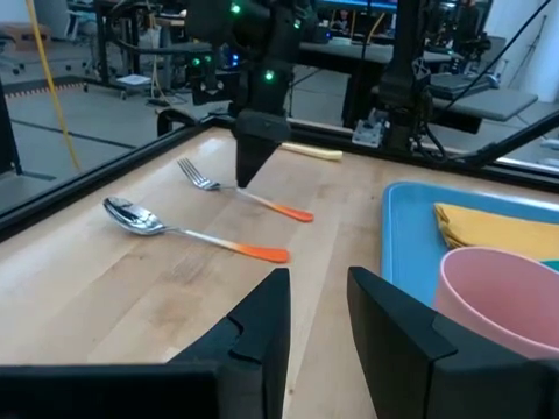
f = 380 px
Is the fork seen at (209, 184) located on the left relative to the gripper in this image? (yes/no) yes
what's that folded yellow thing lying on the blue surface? it looks like a folded piece of cloth.
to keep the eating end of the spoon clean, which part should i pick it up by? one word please handle
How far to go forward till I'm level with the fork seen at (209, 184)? about 0.401 m
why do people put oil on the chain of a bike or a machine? oil cuts down friction so the chain runs smoothly and wears out more slowly.
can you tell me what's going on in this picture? a robot's black gripper fingers are over a wooden tabletop with a spoon, a fork and a blue tray holding a pink container, while another robot arm reaches in from the far side.
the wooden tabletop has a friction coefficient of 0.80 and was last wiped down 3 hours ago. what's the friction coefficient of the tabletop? the tabletop's friction coefficient is 0.80.
